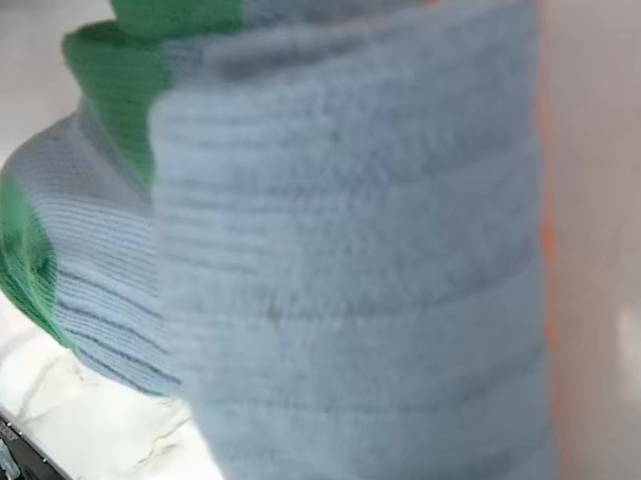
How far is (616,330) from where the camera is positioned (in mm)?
68

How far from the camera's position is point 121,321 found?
0.420 feet

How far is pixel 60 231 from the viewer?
129 millimetres

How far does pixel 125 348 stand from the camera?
134mm
